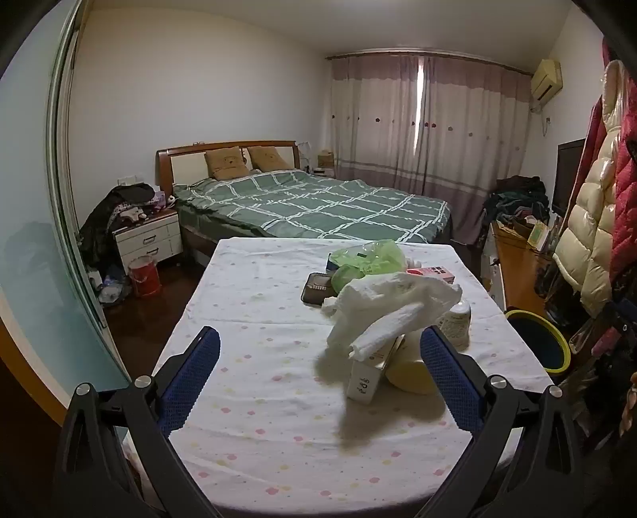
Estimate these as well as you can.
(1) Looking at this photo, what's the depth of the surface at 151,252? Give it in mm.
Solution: 1637 mm
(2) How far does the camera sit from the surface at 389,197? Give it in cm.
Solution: 207.6 cm
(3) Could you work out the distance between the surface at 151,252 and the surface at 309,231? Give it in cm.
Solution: 133.3 cm
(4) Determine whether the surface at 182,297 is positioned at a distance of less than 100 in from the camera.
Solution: Yes
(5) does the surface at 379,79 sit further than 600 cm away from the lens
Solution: No
